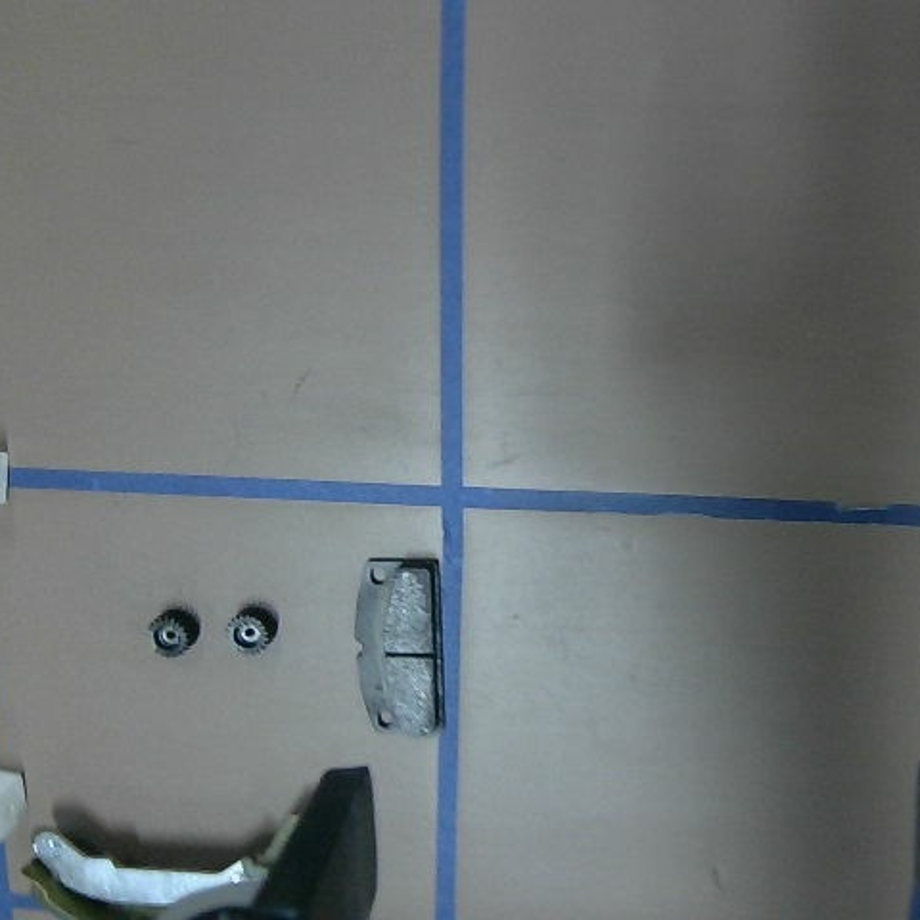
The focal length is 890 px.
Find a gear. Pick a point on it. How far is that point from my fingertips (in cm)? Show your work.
Where the fingertips would meet: at (639, 781), depth ~ 16.0 cm
Gear: at (175, 631), depth ~ 44.4 cm
Forward = object depth - fingertip depth = 44.4 - 16.0 = 28.4 cm
Right of the fingertips ~ -21.1 cm
Down from the fingertips ~ 2.8 cm
Straight-line distance = sqrt(forward**2 + right**2 + down**2) = sqrt(28.4**2 + (-21.1)**2 + 2.8**2) = 35.5 cm
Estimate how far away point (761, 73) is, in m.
0.39
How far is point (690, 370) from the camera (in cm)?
41.5
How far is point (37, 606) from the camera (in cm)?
45.5
